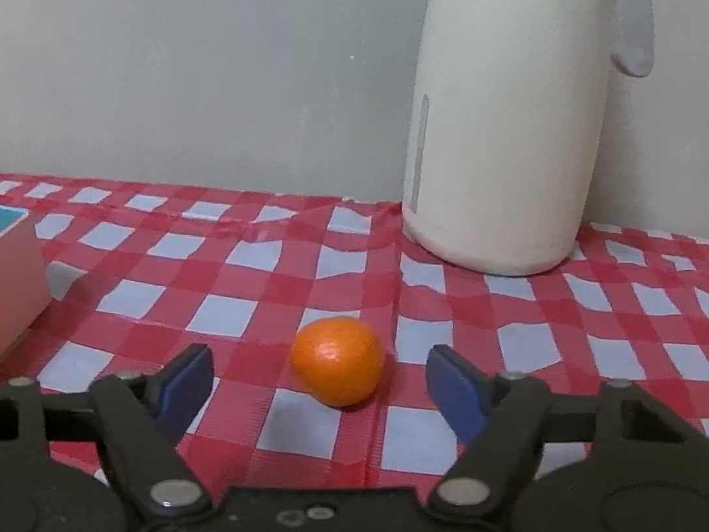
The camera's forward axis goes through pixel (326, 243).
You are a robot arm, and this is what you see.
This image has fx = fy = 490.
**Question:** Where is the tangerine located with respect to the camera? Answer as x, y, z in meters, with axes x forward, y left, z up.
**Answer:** (0.185, -0.006, -0.046)

